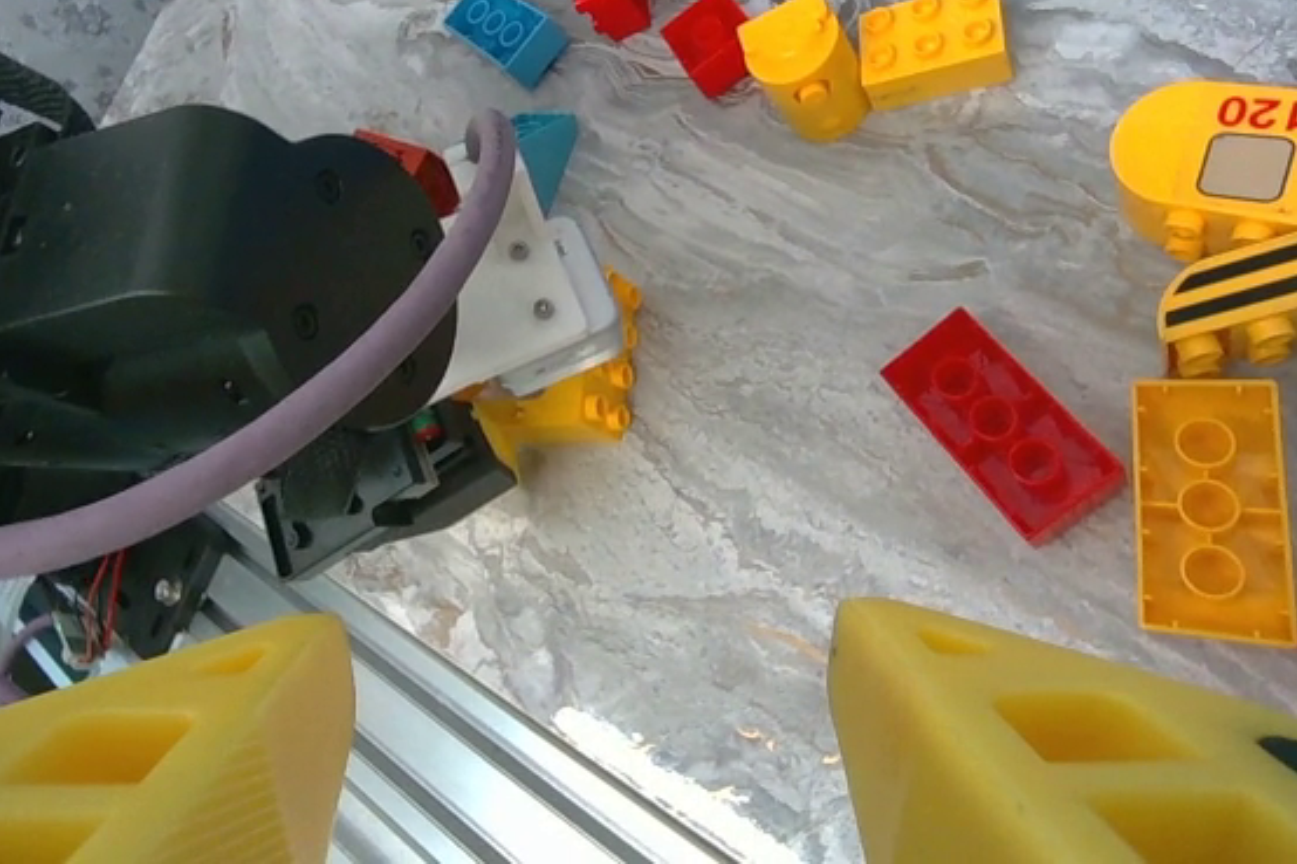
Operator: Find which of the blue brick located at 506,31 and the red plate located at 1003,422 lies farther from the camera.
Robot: blue brick
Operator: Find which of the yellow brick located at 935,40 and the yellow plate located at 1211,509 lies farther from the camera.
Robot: yellow brick
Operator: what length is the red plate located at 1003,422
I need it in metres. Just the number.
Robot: 0.065
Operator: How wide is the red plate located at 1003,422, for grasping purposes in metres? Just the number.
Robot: 0.032
